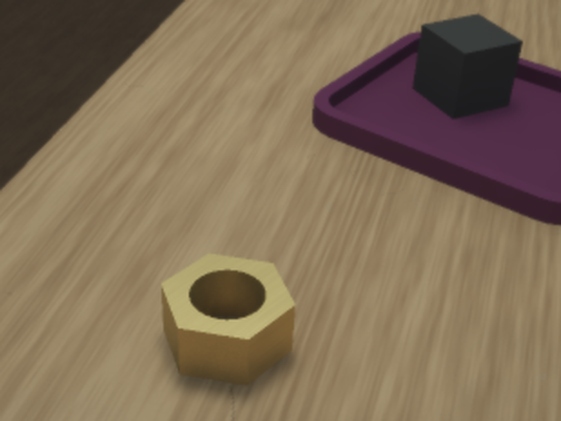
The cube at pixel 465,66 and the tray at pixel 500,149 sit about 41 mm from each other.
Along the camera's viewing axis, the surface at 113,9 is 2034 mm out.
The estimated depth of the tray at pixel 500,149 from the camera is 409 mm.
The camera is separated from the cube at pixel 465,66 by 415 mm.
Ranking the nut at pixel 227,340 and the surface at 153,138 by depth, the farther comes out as the surface at 153,138.
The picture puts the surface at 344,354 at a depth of 302 mm.
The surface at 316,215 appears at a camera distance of 367 mm.
